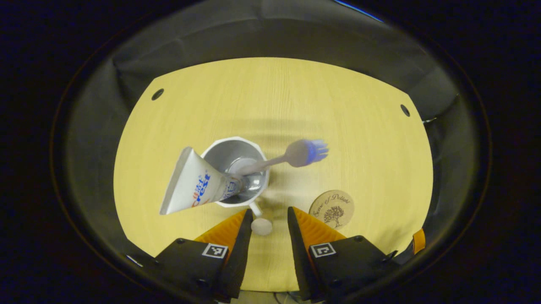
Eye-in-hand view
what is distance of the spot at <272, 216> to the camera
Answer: 0.231 m
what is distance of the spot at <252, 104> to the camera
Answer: 0.294 m
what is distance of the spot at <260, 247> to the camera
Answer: 0.212 m
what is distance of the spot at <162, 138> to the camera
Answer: 0.286 m
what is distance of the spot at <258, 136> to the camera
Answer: 0.270 m
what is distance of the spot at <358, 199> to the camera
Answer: 0.230 m
